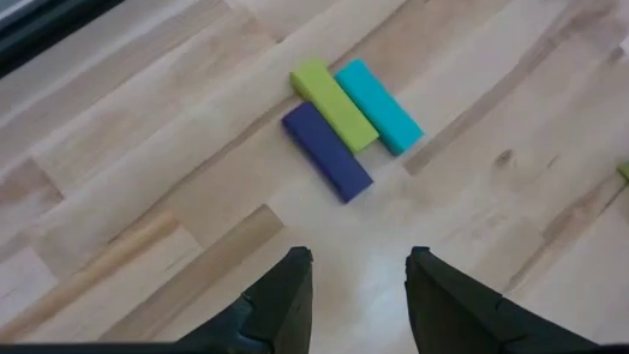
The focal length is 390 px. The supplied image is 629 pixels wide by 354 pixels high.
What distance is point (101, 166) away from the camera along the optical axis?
0.897 ft

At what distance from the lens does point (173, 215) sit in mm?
270

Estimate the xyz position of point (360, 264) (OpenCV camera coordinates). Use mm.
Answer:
(33, 63, 274)

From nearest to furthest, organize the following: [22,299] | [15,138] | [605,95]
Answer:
[22,299] < [15,138] < [605,95]

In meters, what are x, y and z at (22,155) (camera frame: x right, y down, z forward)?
(-0.200, -0.015, 0.270)

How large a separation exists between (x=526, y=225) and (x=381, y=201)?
11.5cm

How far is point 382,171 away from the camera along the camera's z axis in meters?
0.290

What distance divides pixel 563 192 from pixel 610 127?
0.073 m

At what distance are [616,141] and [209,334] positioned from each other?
14.55 inches

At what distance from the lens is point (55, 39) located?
0.285 m

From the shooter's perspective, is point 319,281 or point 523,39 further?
point 523,39

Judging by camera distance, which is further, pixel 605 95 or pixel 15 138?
pixel 605 95

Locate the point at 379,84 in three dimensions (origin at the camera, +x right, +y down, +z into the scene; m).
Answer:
(0.048, -0.068, 0.289)

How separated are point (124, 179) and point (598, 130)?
0.370 m

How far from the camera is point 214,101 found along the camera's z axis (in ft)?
0.951

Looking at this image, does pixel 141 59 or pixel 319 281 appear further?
pixel 141 59

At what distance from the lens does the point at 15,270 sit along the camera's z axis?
0.835 ft

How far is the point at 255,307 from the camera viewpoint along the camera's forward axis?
0.069 meters

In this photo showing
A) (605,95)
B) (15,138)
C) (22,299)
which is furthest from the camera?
(605,95)

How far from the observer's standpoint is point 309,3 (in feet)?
1.028

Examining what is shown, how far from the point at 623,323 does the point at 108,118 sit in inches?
16.14

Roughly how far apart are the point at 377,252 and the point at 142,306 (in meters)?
0.164

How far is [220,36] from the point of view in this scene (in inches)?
11.84
